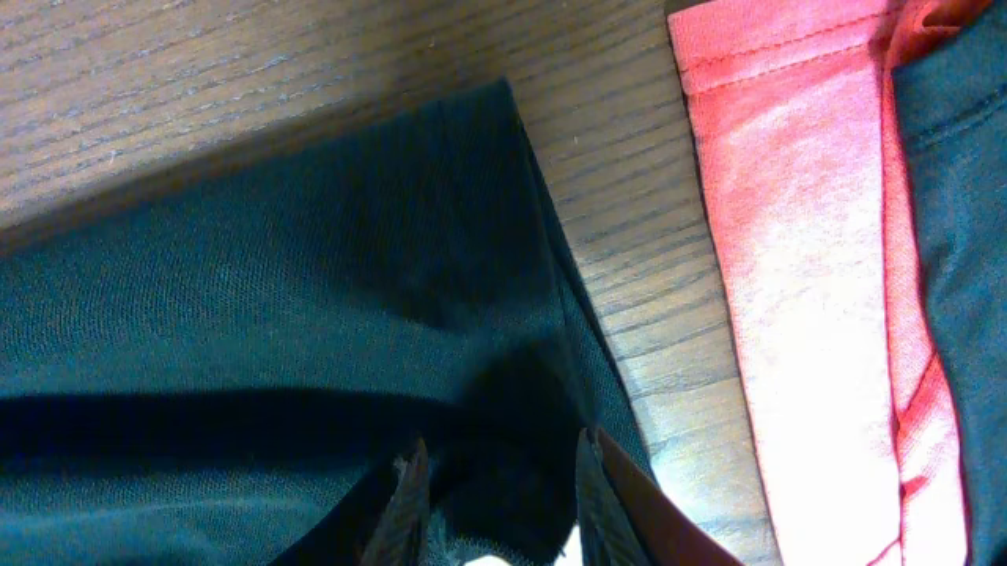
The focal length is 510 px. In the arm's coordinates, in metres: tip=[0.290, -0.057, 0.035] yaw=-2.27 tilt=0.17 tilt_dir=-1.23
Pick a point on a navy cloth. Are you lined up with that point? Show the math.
Navy cloth: pixel (326, 312)
Where the gripper would land: (486, 371)
Offset right in the image ≈ -0.039 m
Offset up in the image ≈ 0.018 m
Image right, in the arm's axes = (cos(yaw), sin(yaw)) = (cos(-2.27), sin(-2.27)) = (-0.644, -0.765)
Image up, in the arm's axes = (-sin(yaw), cos(yaw)) = (0.765, -0.644)
Move = offset right × image right + offset up × image up = -0.039 × (-0.644, -0.765) + 0.018 × (0.765, -0.644) = (0.039, 0.018) m
Target = tip + move = (0.290, -0.057) + (0.039, 0.018) = (0.329, -0.039) m
Length of the move = √(0.039² + 0.018²) = 0.043 m
Lined up (within 0.02 m)? 0.043 ≥ 0.02, so no
